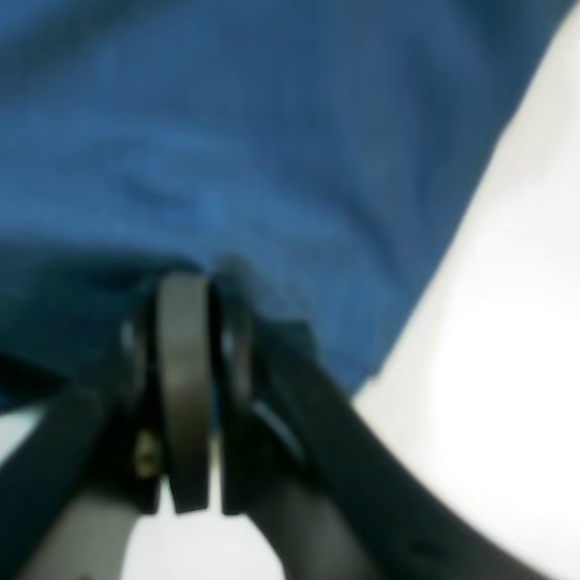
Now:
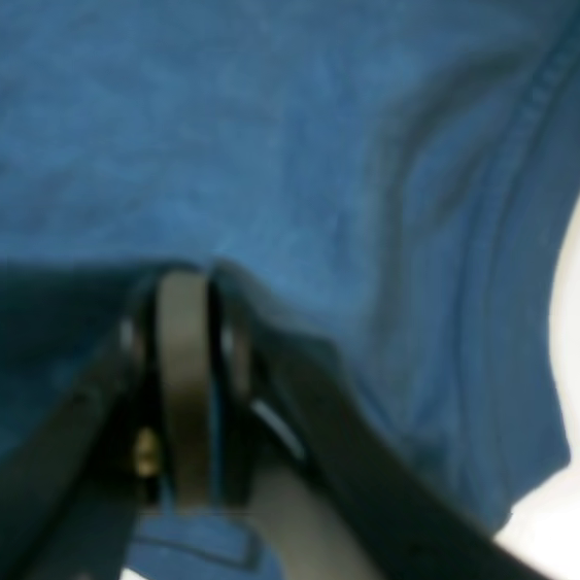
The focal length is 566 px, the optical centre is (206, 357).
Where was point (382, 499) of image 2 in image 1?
on the gripper
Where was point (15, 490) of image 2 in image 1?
on the gripper
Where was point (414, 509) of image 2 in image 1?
on the gripper
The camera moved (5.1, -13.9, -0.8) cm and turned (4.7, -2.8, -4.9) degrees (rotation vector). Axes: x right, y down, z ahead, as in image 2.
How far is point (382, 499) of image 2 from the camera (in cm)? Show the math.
Same point in image 1: it moves with the camera, so can't triangulate
Depth by eye ≈ 6.5 cm
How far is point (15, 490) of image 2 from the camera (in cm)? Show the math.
Same point in image 1: it moves with the camera, so can't triangulate
Depth by eye ≈ 6.8 cm
